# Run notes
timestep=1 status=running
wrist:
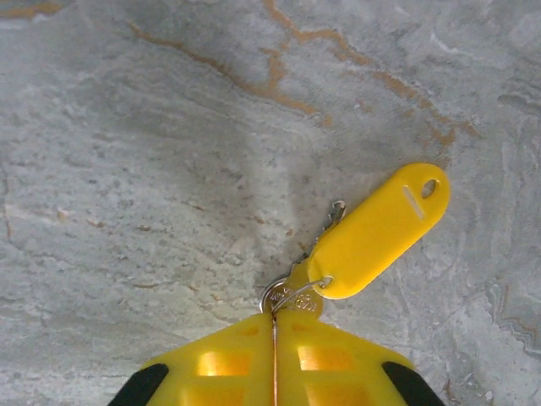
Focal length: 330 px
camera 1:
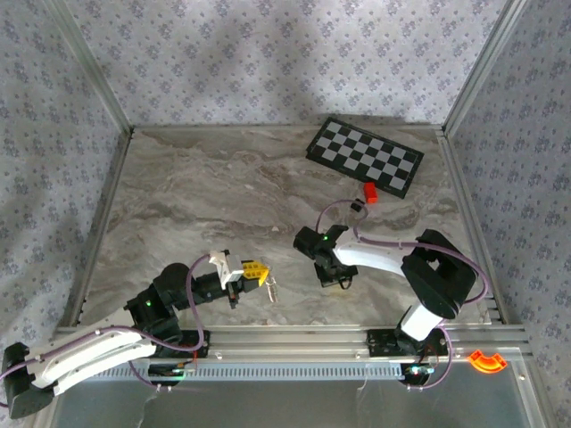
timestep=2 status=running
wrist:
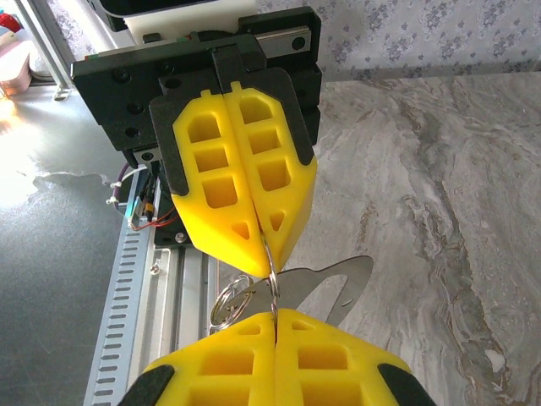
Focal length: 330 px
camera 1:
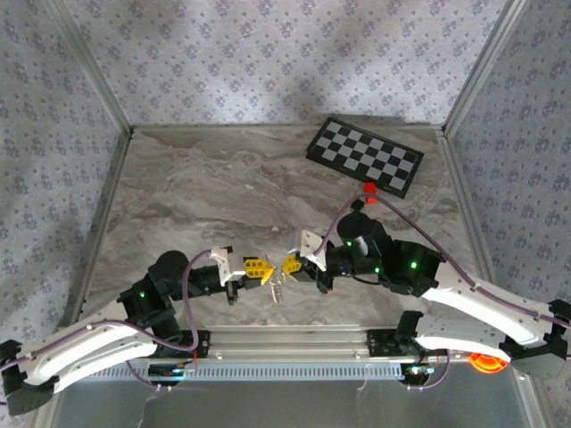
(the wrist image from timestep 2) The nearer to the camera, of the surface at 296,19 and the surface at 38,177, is the surface at 296,19.
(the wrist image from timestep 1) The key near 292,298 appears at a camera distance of 9.6 centimeters.
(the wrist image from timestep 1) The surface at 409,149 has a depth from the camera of 8.9 centimeters.
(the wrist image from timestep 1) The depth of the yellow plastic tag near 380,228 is 9.1 centimeters.
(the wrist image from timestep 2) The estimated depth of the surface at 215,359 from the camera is 7.2 centimeters.
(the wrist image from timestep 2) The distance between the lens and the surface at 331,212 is 46.0 centimeters.
